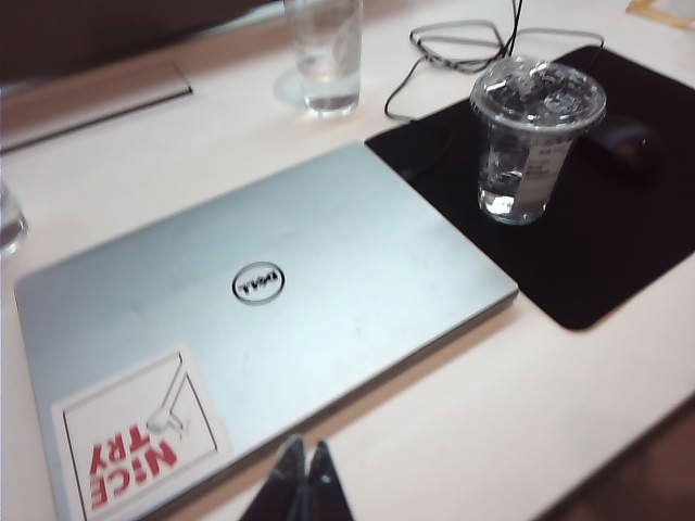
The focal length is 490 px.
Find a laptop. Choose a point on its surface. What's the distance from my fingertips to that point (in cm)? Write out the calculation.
Where the fingertips would meet: pixel (308, 459), depth ~ 9.5 cm
Laptop: pixel (261, 315), depth ~ 35.7 cm
Forward = object depth - fingertip depth = 35.7 - 9.5 = 26.2 cm
Right of the fingertips ~ -6.0 cm
Down from the fingertips ~ 0.1 cm
Total distance = sqrt(forward**2 + right**2 + down**2) = sqrt(26.2**2 + (-6.0)**2 + 0.1**2) = 26.9 cm
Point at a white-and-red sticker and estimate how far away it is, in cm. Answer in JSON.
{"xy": [135, 441], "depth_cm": 30.0}
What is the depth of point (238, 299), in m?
0.37
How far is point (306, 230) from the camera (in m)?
0.41
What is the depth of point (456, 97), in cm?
57.5
